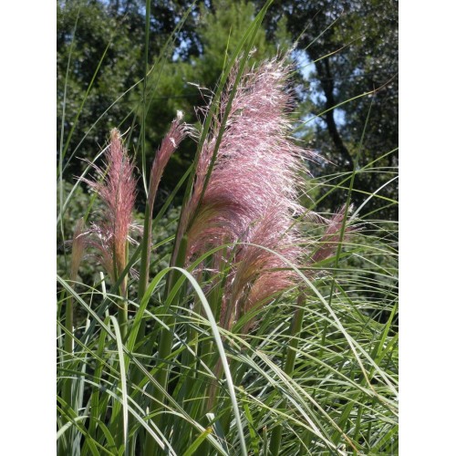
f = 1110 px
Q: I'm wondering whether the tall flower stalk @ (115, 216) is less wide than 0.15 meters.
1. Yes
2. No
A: 1.
